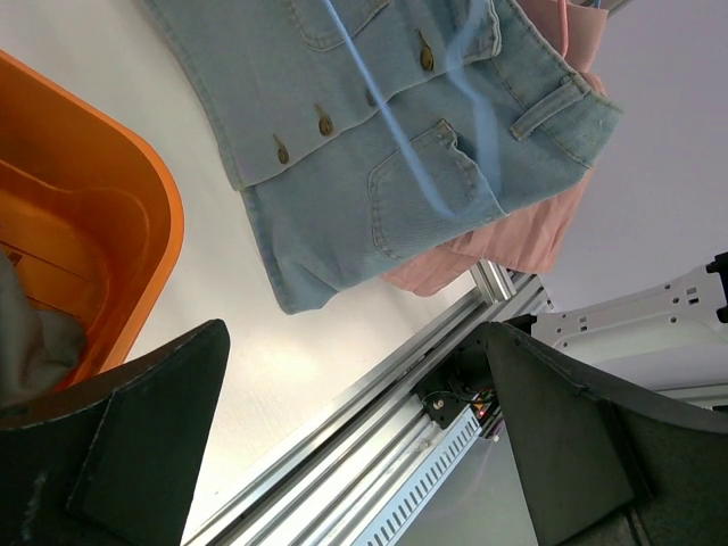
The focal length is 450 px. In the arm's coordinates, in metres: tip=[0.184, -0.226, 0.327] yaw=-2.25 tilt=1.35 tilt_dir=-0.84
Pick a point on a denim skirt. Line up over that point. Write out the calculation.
Denim skirt: at (308, 217)
Where the gripper would land: (141, 419)
Gap right in the image ≈ 0.105 m
Gap up in the image ≈ 0.206 m
Image right, in the arm's axes = (cos(yaw), sin(yaw)) = (cos(-2.25), sin(-2.25)) = (-0.628, -0.778)
Image up, in the arm's axes = (-sin(yaw), cos(yaw)) = (0.778, -0.628)
Move = gap right * image right + gap up * image up = 0.105 * (-0.628, -0.778) + 0.206 * (0.778, -0.628) = (0.094, -0.211) m
New position = tip + move = (0.184, -0.226) + (0.094, -0.211) = (0.278, -0.437) m
Distance to move = sqrt(0.094^2 + (-0.211)^2) = 0.231 m
Already lined up (within 0.02 m)? 0.231 >= 0.02, so no
